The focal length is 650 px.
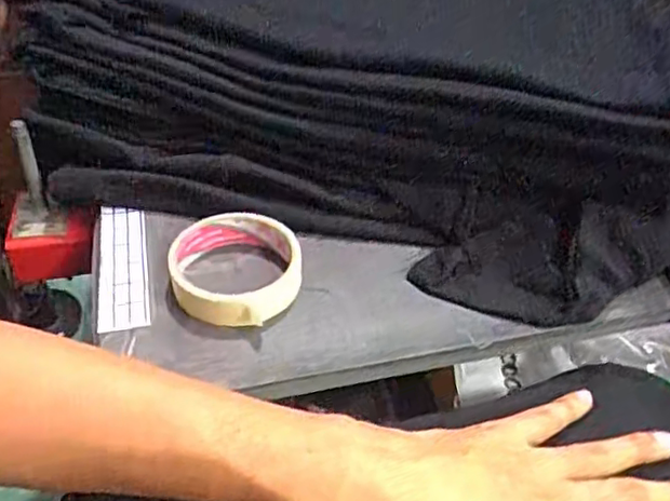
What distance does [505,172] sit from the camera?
1.520ft

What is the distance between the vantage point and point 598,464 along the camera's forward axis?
330 millimetres

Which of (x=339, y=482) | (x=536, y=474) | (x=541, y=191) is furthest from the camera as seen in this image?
(x=541, y=191)

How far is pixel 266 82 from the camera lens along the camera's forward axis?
0.47m

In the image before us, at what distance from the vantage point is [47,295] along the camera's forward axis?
56.0 cm

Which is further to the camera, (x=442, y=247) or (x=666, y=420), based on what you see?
(x=442, y=247)

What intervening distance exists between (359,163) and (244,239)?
10.1 centimetres

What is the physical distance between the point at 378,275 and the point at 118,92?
0.823 feet

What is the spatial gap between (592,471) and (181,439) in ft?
0.66

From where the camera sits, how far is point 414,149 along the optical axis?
47.6 centimetres

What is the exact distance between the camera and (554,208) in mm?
456

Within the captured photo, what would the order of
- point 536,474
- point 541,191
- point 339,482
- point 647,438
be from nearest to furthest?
1. point 339,482
2. point 536,474
3. point 647,438
4. point 541,191

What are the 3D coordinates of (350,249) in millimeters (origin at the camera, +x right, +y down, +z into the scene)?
(12, 0, 483)

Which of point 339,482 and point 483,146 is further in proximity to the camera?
point 483,146

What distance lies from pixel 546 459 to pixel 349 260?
0.20 m

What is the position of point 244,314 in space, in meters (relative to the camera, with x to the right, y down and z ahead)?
(-0.057, 0.040, 0.410)

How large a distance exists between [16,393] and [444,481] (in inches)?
8.02

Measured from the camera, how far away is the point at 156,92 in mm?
510

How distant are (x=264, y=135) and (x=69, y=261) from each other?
0.633 ft

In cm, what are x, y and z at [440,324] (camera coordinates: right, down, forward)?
(6.9, 4.8, 42.6)

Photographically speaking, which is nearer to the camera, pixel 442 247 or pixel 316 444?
pixel 316 444

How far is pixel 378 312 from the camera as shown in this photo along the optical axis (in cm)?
43.6

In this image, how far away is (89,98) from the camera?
0.51 m
